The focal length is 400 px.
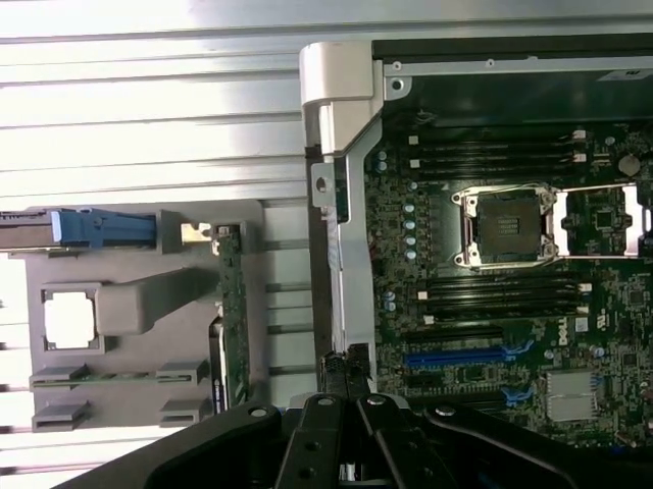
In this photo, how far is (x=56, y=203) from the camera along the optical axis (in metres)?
0.371

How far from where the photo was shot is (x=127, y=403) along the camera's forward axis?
14.58 inches

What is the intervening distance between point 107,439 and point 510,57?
0.448 metres

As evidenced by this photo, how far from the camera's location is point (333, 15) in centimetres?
36.8

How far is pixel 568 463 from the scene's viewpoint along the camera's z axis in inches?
3.14

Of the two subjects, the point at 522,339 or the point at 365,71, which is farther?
the point at 522,339

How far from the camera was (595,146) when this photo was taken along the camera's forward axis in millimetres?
364

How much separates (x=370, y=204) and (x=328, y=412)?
0.274m

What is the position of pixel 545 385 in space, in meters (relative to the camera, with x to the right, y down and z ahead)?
(0.203, 0.126, 0.368)

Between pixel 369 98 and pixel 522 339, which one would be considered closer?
pixel 369 98

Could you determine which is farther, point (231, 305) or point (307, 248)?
point (307, 248)

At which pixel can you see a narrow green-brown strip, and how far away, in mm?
[232,307], 310 mm

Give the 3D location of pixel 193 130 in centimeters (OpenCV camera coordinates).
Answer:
(-12.3, -11.0, 37.1)

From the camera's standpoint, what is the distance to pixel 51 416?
0.345 metres

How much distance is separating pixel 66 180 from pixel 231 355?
232 millimetres

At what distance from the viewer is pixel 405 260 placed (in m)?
0.363

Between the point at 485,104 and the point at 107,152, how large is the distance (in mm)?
330

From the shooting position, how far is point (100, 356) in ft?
1.208
